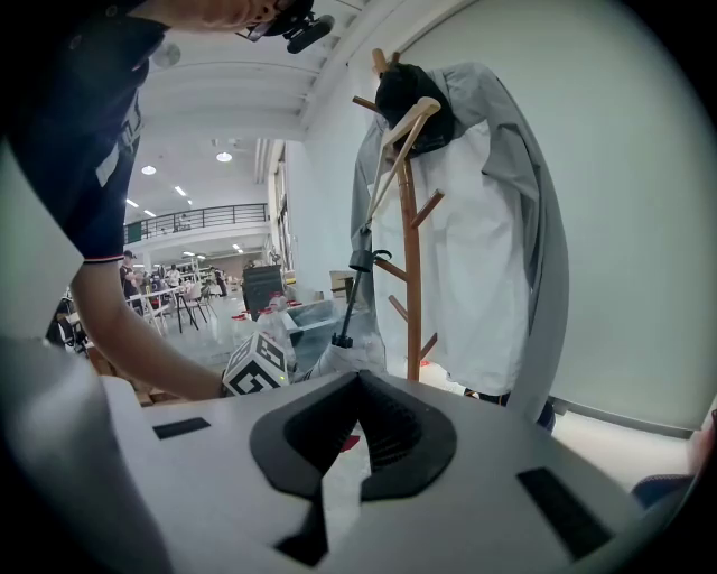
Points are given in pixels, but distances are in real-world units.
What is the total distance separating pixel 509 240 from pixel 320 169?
1.676 meters

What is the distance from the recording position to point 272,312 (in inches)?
60.43

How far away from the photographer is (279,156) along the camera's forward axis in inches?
151.85

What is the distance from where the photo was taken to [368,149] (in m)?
0.427

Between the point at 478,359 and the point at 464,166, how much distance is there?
0.353 metres

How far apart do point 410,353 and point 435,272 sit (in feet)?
0.647

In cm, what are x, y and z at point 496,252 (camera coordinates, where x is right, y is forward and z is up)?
(20.0, 20.4, 5.2)

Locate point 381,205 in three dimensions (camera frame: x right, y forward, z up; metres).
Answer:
(0.063, 0.457, 0.238)

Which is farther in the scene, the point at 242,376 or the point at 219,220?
the point at 219,220

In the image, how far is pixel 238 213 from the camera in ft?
16.513

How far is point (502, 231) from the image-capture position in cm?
18.6

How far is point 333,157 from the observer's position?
45.41 inches

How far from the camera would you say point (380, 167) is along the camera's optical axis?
36.4 cm

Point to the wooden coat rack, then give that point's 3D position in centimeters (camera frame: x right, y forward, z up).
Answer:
(412, 257), at (11.2, 34.3, 6.5)

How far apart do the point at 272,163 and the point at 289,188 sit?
3.026m

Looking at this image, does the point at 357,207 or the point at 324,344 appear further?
the point at 324,344

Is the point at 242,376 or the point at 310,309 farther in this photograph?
the point at 310,309

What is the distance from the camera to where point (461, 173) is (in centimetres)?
24.4
